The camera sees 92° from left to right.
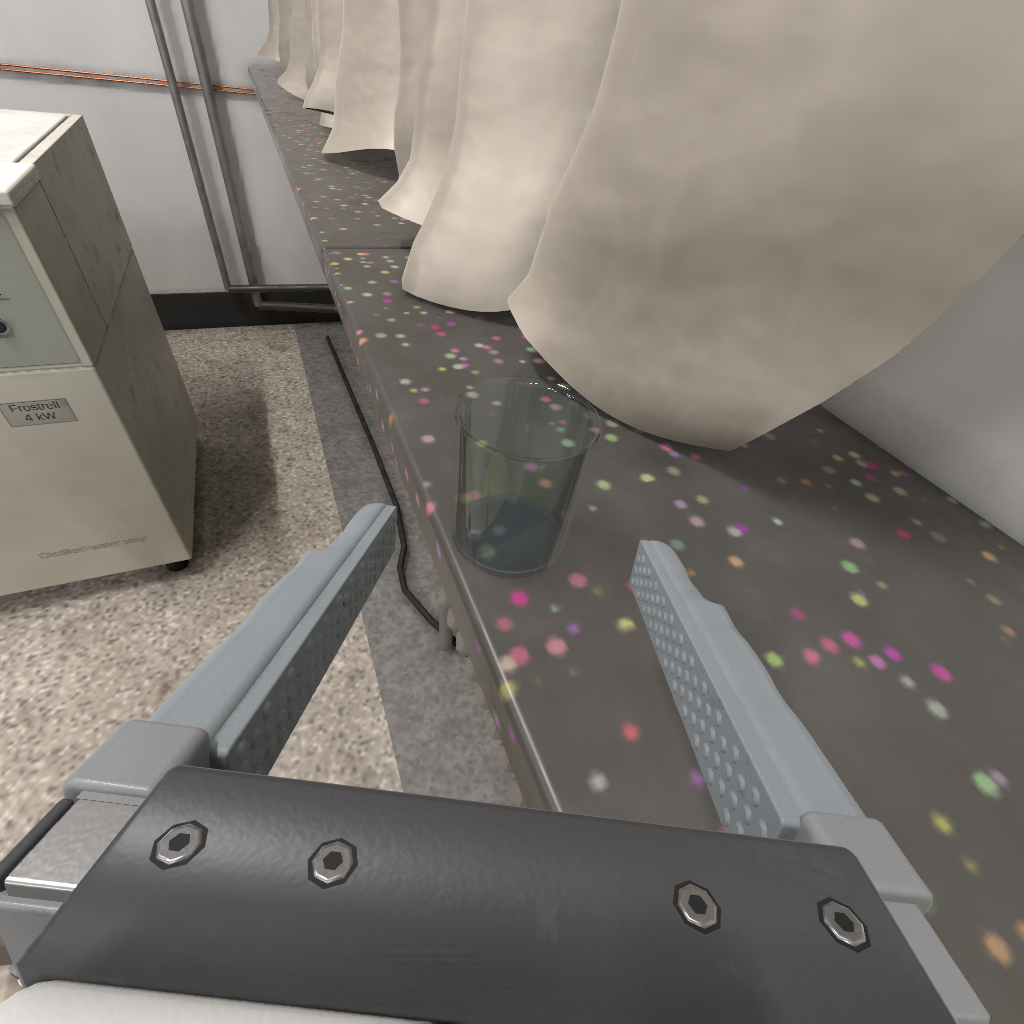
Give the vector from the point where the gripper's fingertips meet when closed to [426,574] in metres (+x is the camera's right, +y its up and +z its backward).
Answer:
(-0.241, -0.164, -1.218)

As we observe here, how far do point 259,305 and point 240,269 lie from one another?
0.156 metres

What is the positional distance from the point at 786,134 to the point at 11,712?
1.504 metres

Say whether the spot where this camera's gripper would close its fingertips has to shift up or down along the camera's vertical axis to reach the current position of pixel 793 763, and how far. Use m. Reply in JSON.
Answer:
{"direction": "down", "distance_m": 0.031}

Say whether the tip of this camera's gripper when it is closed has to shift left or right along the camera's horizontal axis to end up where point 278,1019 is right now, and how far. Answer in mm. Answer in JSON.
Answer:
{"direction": "left", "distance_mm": 19}

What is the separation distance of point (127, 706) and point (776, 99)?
1.376 meters

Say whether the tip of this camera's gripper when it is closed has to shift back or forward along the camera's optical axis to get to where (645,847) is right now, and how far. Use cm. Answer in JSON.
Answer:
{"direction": "back", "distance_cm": 11.3}

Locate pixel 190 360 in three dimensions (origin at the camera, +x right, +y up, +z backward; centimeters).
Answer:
(-131.8, 62.1, -203.0)

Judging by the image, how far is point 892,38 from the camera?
176 mm

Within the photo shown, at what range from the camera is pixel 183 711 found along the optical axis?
76 millimetres

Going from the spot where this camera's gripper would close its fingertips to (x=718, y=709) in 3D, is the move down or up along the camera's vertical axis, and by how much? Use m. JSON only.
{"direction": "down", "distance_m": 0.027}

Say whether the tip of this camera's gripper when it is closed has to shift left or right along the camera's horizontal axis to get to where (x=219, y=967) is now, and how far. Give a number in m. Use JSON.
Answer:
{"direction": "left", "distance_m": 0.025}

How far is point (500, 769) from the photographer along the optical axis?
1.041m

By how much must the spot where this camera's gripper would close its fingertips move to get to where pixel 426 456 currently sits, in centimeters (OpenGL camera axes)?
(-5.3, 4.5, -13.2)

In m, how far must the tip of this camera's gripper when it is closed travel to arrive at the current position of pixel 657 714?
0.096

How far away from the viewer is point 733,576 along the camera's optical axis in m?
0.258

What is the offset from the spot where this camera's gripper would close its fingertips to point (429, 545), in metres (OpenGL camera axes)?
(-0.048, -0.008, -0.114)

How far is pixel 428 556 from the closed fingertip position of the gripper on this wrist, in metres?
1.294

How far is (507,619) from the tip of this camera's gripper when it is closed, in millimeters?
67

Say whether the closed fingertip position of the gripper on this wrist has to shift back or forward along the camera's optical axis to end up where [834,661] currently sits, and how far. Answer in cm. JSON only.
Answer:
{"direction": "forward", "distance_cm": 6.0}
